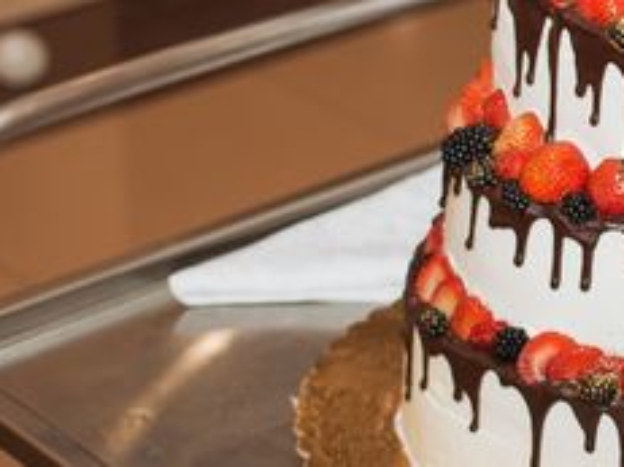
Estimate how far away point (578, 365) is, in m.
1.330
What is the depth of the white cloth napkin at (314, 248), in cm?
158.1
